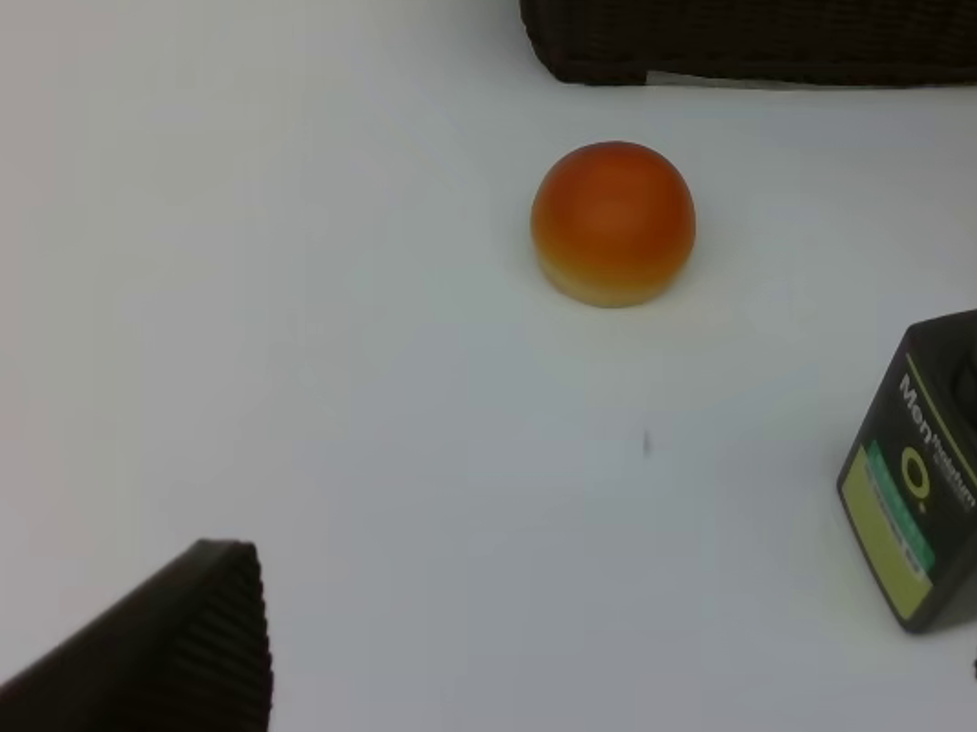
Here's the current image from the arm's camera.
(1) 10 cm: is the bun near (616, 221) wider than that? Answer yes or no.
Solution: no
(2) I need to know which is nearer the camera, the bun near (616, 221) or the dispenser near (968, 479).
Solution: the dispenser
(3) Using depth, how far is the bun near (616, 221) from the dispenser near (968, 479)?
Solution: about 0.166 m
